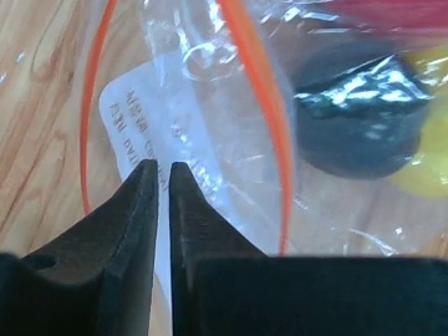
**If the picture were gradually cropped from its right side, which of the dark purple fruit seen at (360, 97) or the orange zip strip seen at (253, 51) would survive longer?**
the orange zip strip

**Would pushing the dark purple fruit seen at (360, 97) toward the orange zip strip send it rightward in this image?**
no

